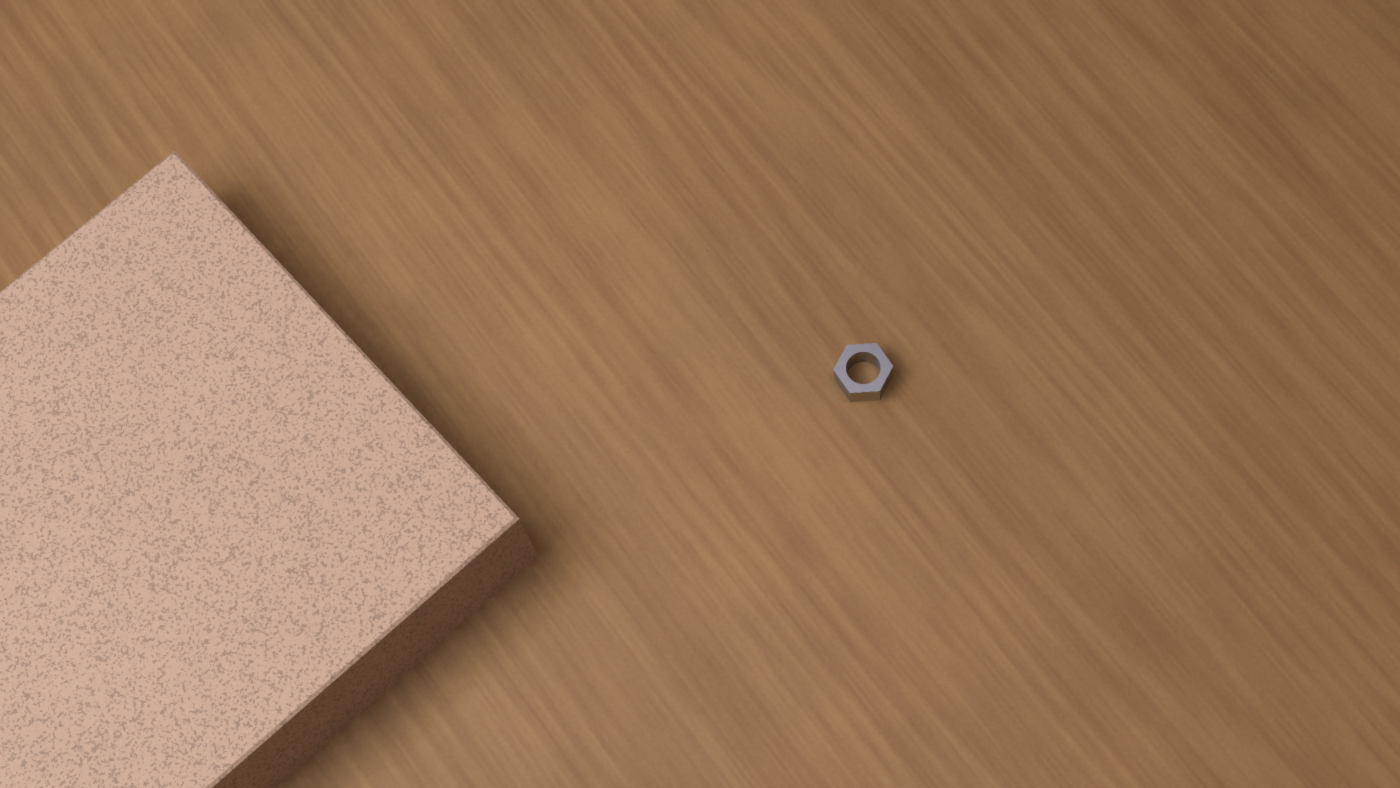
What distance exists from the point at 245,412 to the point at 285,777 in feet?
0.29

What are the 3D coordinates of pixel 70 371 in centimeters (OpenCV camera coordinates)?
(-15.3, -0.5, 58.3)

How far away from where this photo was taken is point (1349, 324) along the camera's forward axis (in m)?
0.59

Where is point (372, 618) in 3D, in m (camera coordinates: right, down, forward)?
(-0.076, 0.052, 0.555)

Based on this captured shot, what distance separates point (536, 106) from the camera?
2.083ft

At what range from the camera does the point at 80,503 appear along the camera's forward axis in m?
0.57

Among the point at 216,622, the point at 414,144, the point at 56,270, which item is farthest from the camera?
the point at 414,144

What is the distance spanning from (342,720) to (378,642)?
31mm

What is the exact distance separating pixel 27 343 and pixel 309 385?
0.07 m

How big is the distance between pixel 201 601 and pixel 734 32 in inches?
8.13

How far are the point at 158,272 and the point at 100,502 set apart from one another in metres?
0.06

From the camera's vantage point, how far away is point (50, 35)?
2.149 ft

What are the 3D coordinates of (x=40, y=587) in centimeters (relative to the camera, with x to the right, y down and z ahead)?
(-15.5, 4.5, 56.4)

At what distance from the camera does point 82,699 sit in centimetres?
55.4

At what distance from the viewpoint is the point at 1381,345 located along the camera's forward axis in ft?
1.94

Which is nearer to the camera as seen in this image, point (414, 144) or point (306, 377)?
point (306, 377)

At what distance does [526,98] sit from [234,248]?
0.09m

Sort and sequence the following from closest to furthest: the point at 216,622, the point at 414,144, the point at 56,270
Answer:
the point at 216,622
the point at 56,270
the point at 414,144

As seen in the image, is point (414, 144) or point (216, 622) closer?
point (216, 622)

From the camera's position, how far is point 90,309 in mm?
589

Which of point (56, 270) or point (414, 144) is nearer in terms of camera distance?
point (56, 270)

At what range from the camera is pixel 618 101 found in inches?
24.94

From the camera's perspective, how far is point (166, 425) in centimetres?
57.6
